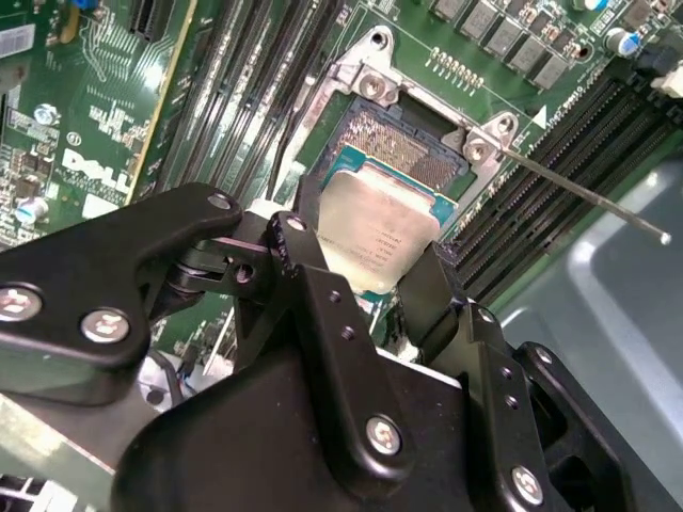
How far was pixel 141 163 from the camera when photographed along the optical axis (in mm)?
132

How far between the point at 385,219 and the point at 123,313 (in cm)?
9.5

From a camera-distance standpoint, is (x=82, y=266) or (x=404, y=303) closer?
(x=82, y=266)

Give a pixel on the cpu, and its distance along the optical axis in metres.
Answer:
(378, 224), 0.144 metres

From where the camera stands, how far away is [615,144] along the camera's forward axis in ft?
0.511

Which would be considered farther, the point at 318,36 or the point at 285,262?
the point at 318,36

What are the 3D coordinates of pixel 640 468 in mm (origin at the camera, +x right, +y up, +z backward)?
(63, -45, -88)

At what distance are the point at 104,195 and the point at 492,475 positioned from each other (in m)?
0.174

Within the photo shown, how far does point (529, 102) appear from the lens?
0.496 feet

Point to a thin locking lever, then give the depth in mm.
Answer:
[584,191], 117 mm

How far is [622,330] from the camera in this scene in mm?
153

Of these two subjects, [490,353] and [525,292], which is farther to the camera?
[525,292]

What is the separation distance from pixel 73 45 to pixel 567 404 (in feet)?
0.605

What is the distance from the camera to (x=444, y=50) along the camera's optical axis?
14.2 centimetres

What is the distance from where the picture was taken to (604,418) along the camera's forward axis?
99mm

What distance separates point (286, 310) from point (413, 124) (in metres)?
0.097

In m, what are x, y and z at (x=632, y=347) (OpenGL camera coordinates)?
(0.103, -0.033, -0.147)

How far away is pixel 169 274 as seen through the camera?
9.7 cm

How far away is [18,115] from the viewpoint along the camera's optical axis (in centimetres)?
15.6
